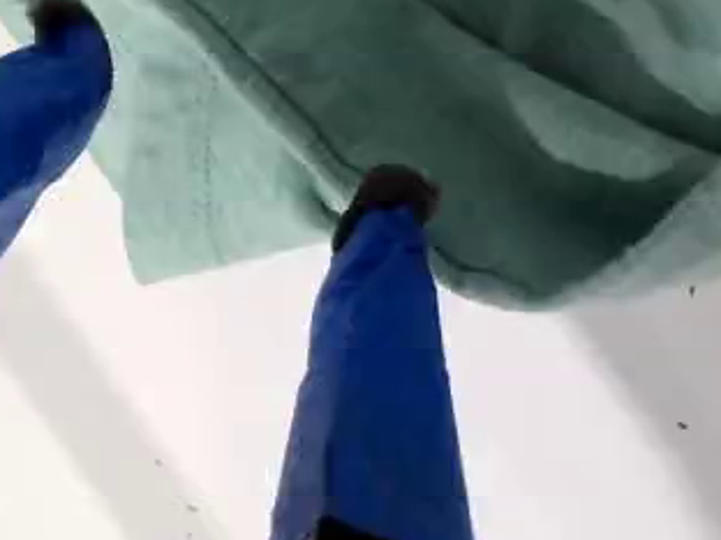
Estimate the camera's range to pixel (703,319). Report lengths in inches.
7.4 inches.
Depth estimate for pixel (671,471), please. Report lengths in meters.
0.205 meters.
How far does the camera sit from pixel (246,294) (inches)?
9.2 inches.
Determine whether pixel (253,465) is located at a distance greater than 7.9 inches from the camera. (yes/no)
Yes.
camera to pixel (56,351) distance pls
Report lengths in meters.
0.272 meters.
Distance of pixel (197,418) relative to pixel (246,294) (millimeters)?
42 millimeters.
